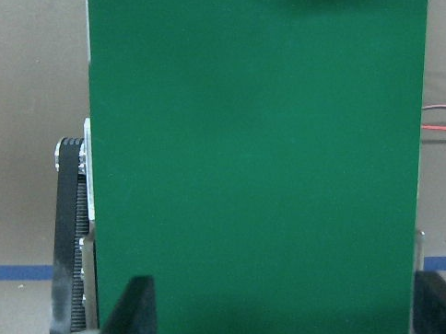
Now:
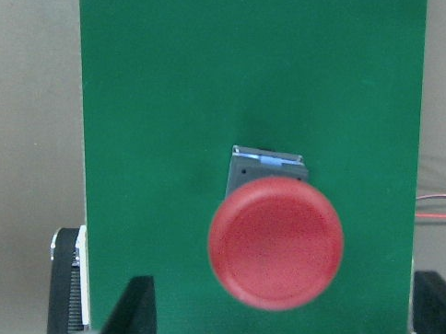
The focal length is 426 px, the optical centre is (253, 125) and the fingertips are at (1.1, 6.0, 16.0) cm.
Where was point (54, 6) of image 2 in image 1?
out of view
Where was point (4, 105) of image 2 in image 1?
[4, 21]
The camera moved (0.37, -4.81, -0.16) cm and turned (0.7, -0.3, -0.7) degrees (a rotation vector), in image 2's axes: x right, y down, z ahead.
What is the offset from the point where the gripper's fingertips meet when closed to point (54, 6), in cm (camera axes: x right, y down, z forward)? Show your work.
Same point in image 1: out of view, so can't triangulate
Depth ≈ 24.6 cm
Right of the camera = (x - centre x) · depth / focal length = (54 - 253) · 24.6 / 426 = -11.5 cm
Down from the camera = (y - centre y) · depth / focal length = (6 - 125) · 24.6 / 426 = -6.9 cm
Offset = (right, down, depth) - fingertips = (-11.5, -6.9, 24.6) - (1.1, 6.0, 16.0) = (-12.6, -12.9, 8.6) cm
Between the fingers? no
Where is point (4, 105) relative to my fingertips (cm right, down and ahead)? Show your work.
Same point in image 1: (4, 21)
Lens distortion: small
Without the rotation = (4, 21) rotated by (-0.7, 0.3, 0.7) degrees = (9, 24)
Shift in y = 24 - 105 = -81 px
Pixels from centre = 24 - 125 = -101 px
Depth = (focal length · move down - pixels from centre · move ahead) / shift = (426 · (-4.81) - (-101) · (-0.16)) / (-81) = (-2049.06 - 16.16) / (-81) = -2065.22 / (-81) = 25.5 cm
Right of the camera = (x - centre x) · depth / focal length = (4 - 253) · 25.5 / 426 = -14.9 cm
Down from the camera = (y - centre y) · depth / focal length = (105 - 125) · 25.5 / 426 = -1.2 cm
Offset = (right, down, depth) - fingertips = (-14.9, -1.2, 25.5) - (1.1, 6.0, 16.0) = (-16.0, -7.2, 9.5) cm
Between the fingers? no
